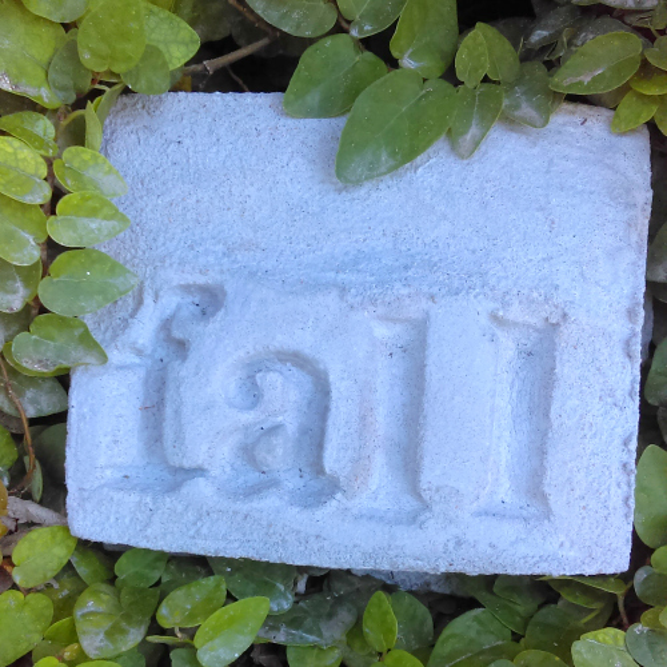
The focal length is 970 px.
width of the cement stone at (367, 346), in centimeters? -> 14.9 centimeters.
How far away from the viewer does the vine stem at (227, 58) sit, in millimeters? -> 277 millimeters.
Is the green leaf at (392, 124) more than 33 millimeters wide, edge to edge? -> No.
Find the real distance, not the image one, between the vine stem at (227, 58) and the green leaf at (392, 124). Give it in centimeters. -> 6.1 centimeters.
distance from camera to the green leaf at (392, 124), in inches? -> 9.6 inches.
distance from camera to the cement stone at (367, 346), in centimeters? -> 25.3 centimeters.
